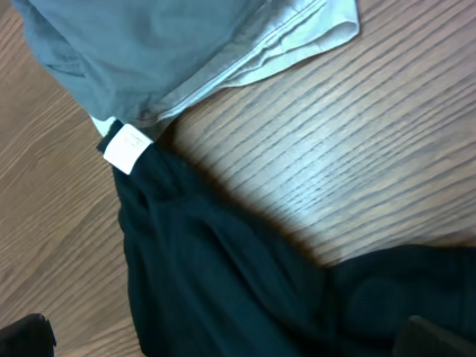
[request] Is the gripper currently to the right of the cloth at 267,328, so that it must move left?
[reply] No.
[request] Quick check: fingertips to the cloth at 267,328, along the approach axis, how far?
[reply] 6.3 in.
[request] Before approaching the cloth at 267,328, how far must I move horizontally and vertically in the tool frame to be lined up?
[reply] Right 1.4 in, down 5.9 in.
